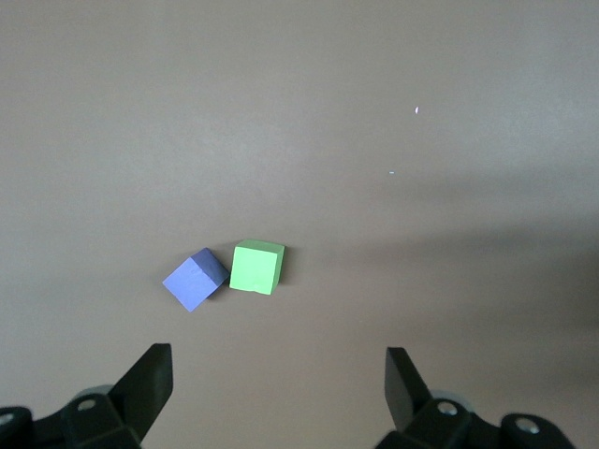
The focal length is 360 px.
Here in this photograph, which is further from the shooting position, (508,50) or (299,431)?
(299,431)

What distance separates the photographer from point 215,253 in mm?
565

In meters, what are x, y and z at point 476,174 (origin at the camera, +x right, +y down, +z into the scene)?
(0.246, -0.076, 0.509)

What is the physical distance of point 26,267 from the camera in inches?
23.53

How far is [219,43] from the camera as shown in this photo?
1.687 ft

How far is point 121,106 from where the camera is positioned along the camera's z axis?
541 mm

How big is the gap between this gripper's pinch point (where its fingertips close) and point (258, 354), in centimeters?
44.9

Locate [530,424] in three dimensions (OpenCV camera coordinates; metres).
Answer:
(0.060, 0.052, 0.095)

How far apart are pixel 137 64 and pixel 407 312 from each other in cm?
54.8

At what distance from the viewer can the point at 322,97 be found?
51.3 cm

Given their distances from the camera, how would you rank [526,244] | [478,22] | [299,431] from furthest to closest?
[299,431] → [526,244] → [478,22]

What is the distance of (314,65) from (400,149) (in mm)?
168

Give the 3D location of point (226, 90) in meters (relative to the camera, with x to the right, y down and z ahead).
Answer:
(-0.111, -0.200, 0.524)

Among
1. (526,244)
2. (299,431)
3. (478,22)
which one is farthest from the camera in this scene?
(299,431)

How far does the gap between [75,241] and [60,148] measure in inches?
5.86

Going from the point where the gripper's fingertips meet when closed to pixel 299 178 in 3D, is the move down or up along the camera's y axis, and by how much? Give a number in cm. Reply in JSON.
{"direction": "up", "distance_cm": 13.6}

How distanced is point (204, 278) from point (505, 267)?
0.43m

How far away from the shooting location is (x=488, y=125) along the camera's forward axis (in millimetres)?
498

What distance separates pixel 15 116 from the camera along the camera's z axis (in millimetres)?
559

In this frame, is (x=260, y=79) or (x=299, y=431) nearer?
(x=260, y=79)

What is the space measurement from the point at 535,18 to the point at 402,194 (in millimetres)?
282

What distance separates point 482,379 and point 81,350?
65.9cm

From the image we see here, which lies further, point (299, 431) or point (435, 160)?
point (299, 431)

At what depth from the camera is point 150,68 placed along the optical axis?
52.9cm

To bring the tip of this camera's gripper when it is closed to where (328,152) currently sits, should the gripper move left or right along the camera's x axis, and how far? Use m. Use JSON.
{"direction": "right", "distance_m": 0.047}

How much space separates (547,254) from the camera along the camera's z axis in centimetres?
51.7

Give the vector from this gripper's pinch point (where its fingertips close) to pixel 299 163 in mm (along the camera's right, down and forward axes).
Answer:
(7, -158, 366)
